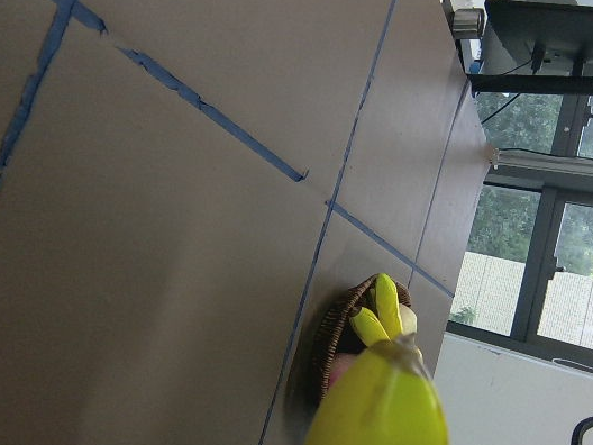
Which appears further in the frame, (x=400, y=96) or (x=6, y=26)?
(x=400, y=96)

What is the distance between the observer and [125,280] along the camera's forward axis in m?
0.385

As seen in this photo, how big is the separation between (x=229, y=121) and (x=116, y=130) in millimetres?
119

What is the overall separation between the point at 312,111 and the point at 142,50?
0.785 feet

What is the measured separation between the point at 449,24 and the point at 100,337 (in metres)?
0.900

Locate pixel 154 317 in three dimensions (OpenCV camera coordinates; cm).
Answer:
(-11.2, 7.5, 41.8)

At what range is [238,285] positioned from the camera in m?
0.508

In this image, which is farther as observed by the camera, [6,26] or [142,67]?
[142,67]

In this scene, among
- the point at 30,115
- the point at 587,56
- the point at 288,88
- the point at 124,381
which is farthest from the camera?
the point at 587,56

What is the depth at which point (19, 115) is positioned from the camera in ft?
0.972

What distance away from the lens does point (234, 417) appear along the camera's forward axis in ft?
1.790

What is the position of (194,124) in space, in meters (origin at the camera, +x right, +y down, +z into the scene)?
(-0.080, -0.078, 0.416)

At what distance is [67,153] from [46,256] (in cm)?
6.5

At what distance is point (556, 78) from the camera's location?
1128 mm

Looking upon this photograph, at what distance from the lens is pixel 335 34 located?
576mm

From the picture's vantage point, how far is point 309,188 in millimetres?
590

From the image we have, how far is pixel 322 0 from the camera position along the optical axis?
54.1 centimetres

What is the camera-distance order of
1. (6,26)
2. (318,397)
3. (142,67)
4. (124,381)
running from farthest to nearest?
1. (318,397)
2. (124,381)
3. (142,67)
4. (6,26)

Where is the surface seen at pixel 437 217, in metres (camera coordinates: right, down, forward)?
(0.288, -0.010, 1.060)

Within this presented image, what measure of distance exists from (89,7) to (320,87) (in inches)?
11.57

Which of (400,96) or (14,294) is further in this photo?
(400,96)

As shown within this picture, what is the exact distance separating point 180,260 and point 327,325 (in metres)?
0.278

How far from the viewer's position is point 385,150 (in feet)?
2.495
